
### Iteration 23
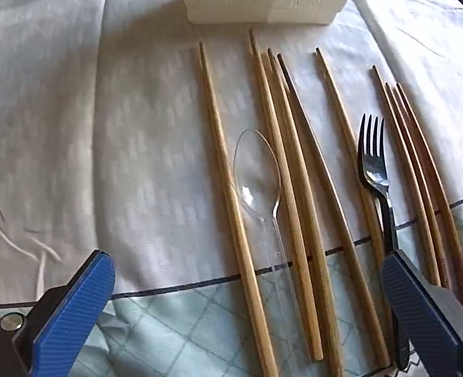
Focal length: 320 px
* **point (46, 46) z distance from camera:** 22 centimetres
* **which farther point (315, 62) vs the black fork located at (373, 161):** Point (315, 62)

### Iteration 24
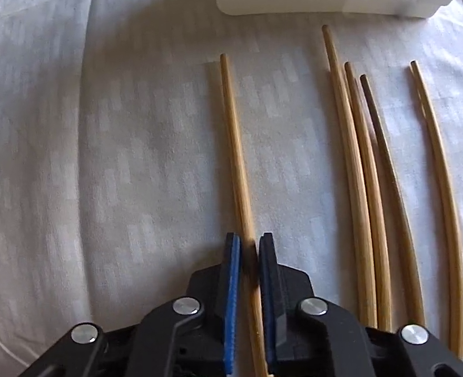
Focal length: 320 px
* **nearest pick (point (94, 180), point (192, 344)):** Point (192, 344)
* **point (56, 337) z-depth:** 13 centimetres

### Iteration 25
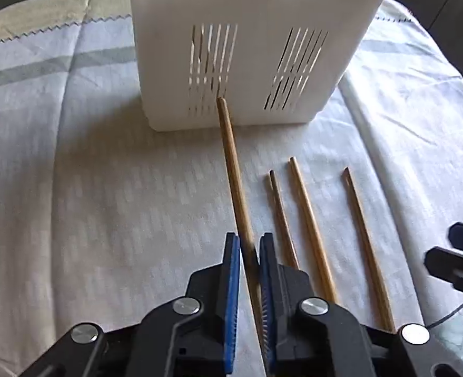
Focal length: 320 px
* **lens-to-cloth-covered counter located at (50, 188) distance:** 20 centimetres
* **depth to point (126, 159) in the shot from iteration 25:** 22 centimetres
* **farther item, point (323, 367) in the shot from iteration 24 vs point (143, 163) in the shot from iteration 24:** Point (143, 163) in the shot from iteration 24
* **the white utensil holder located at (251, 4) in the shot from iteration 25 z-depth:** 14 centimetres
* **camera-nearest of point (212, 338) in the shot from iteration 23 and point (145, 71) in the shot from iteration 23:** Point (212, 338) in the shot from iteration 23
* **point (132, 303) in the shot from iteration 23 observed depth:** 16 centimetres
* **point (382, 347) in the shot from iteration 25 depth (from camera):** 7 centimetres
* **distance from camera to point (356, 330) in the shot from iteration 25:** 7 centimetres
